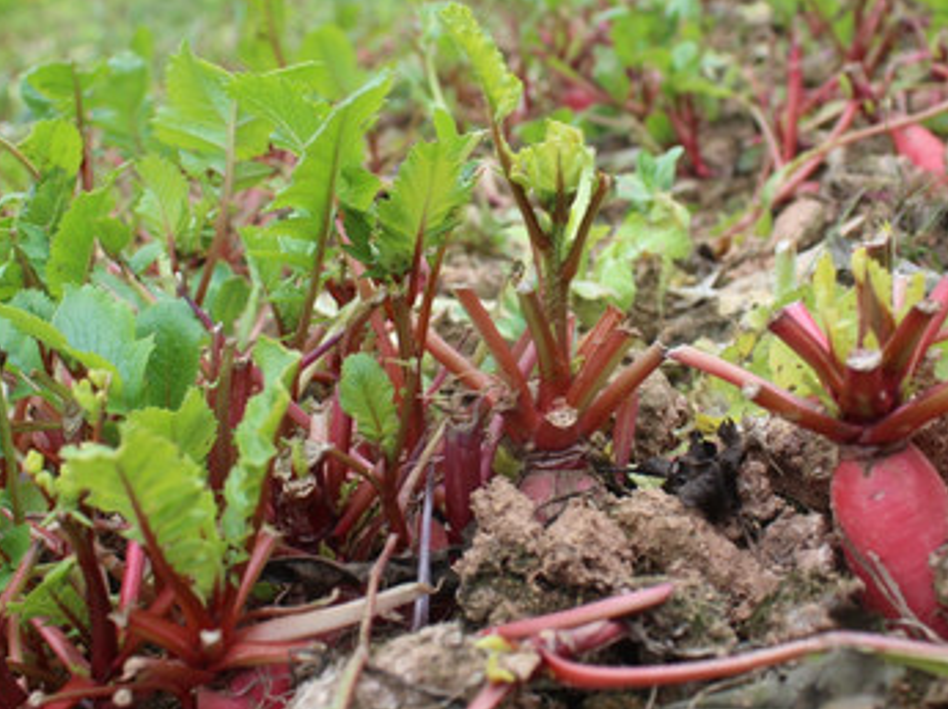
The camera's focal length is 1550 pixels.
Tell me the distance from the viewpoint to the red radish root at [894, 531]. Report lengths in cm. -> about 61.7 cm
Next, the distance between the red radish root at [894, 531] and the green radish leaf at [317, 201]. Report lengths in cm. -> about 27.9 cm
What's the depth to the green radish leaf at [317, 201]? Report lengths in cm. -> about 68.3 cm
